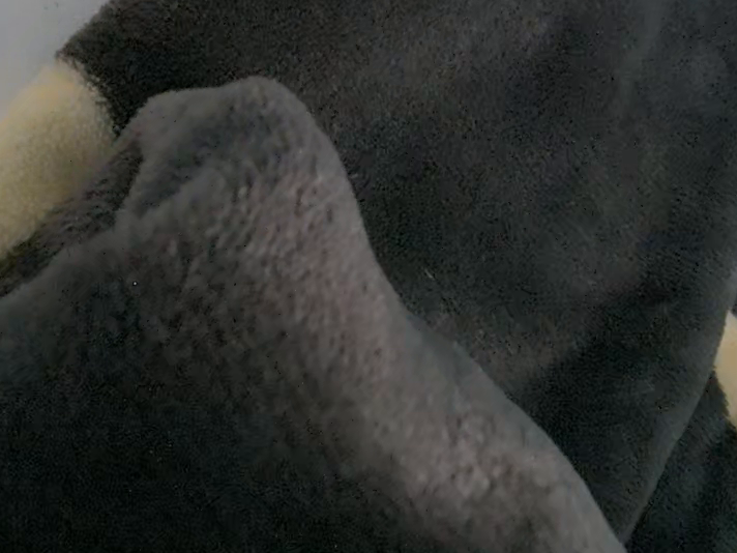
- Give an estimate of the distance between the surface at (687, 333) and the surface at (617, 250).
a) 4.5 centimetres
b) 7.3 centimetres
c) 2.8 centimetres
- c) 2.8 centimetres
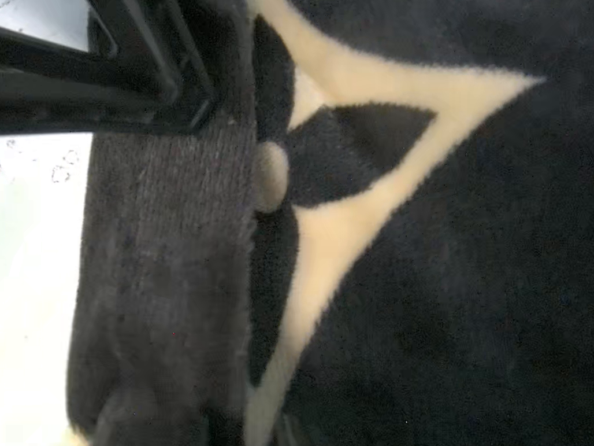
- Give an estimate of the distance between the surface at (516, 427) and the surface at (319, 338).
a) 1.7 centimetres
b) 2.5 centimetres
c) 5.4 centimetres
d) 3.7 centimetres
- c) 5.4 centimetres
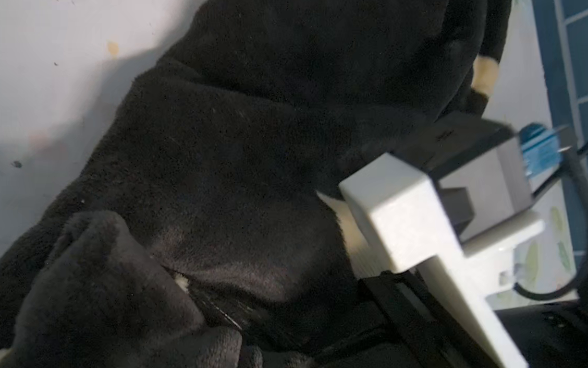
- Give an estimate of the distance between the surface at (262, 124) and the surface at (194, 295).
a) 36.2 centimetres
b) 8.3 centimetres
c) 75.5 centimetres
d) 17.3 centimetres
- b) 8.3 centimetres
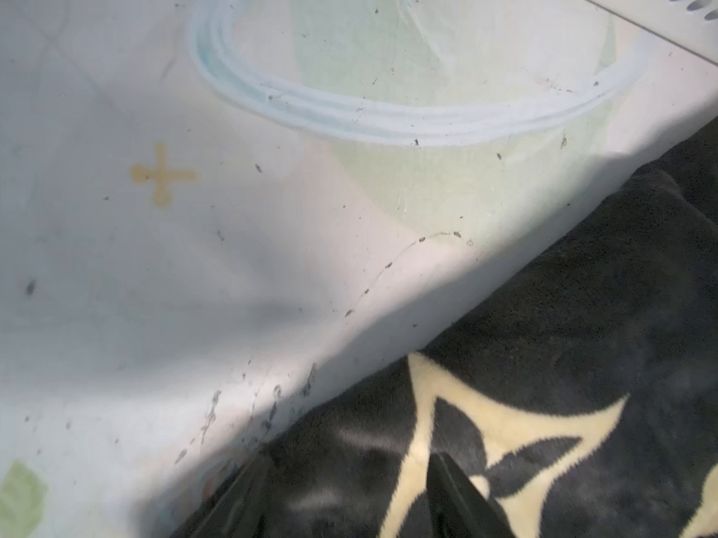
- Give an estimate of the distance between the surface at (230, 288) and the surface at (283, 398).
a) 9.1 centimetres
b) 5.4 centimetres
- b) 5.4 centimetres
